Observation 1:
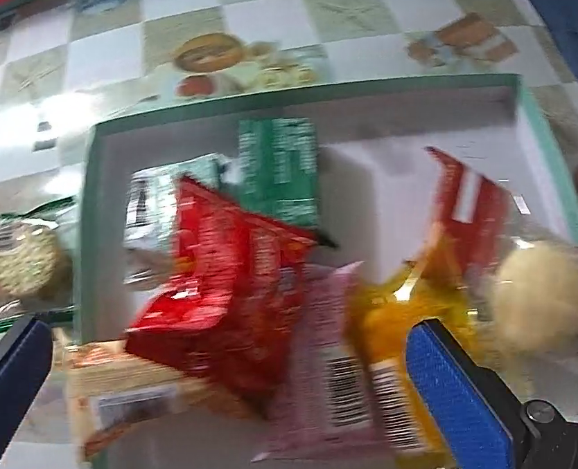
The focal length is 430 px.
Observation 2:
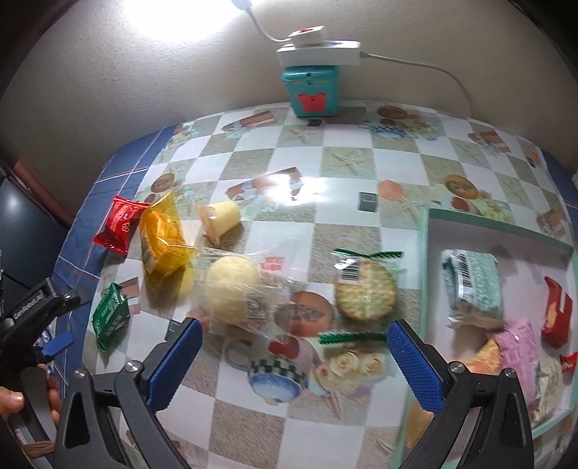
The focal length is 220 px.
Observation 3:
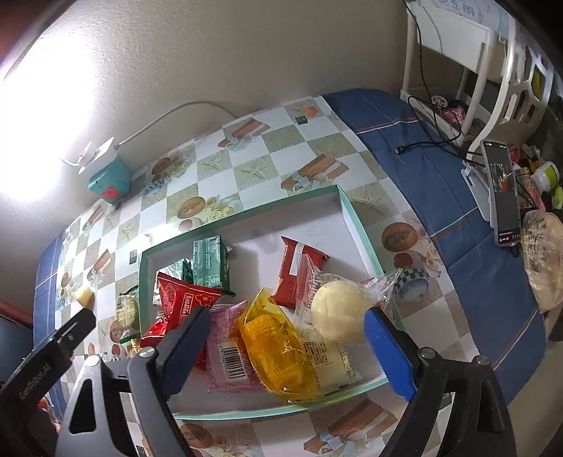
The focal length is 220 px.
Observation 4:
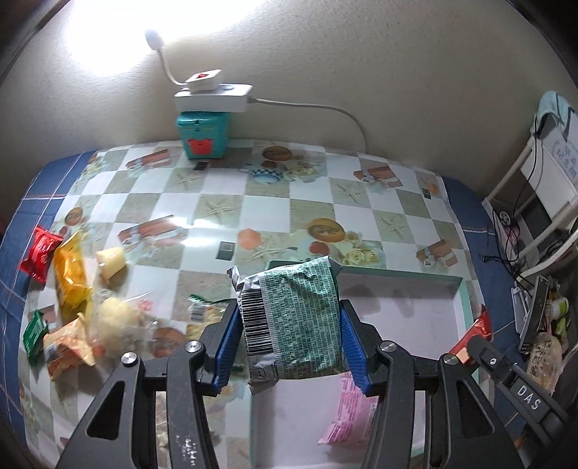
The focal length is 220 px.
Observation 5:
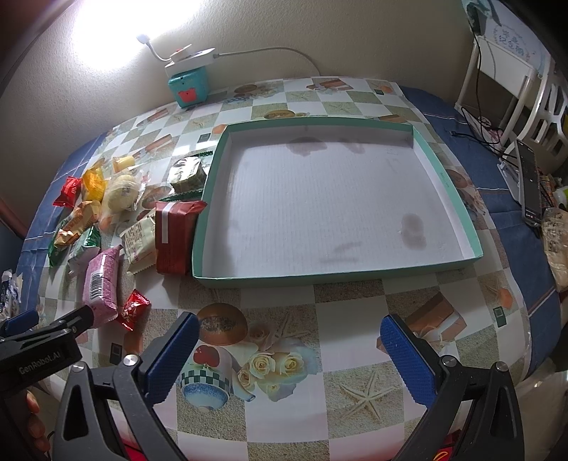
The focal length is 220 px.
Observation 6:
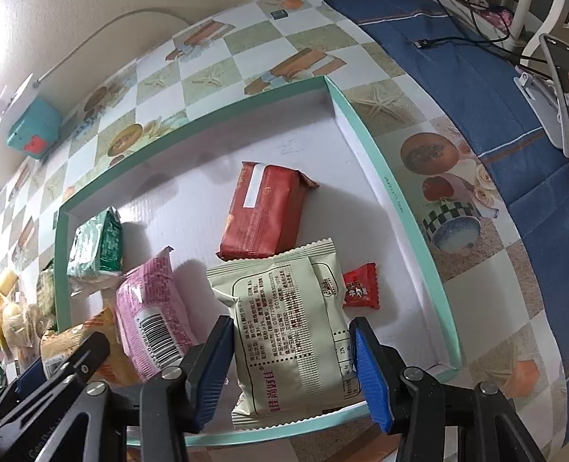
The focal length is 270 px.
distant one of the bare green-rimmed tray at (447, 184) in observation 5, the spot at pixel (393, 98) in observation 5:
the spot at pixel (393, 98) in observation 5
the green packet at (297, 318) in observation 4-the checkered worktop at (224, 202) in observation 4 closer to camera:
the green packet
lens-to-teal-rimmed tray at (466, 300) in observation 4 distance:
0.238 meters
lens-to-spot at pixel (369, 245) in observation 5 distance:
0.204 meters
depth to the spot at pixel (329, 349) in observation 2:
0.165 meters
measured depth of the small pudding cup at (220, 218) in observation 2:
0.202 meters
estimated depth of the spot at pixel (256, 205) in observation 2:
0.239 meters
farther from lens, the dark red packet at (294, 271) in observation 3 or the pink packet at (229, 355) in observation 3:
the dark red packet
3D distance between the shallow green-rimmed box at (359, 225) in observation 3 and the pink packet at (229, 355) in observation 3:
0.191 meters
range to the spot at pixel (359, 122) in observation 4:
0.350 meters
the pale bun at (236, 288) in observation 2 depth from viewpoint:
0.159 meters
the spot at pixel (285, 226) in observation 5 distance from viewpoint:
0.219 meters
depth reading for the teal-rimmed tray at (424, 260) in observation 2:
0.152 meters
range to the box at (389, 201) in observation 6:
0.169 meters
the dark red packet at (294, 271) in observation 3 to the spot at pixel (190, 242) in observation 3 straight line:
0.151 meters
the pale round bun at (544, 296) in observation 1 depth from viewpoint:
0.179 meters
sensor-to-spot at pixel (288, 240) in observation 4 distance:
0.278 meters
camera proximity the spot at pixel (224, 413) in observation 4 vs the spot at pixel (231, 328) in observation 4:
the spot at pixel (231, 328) in observation 4
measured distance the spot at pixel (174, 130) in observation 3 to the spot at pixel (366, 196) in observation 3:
0.397 meters
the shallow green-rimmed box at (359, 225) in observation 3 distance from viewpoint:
0.230 meters
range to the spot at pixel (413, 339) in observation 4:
0.228 meters
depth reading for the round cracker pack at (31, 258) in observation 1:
0.215 meters
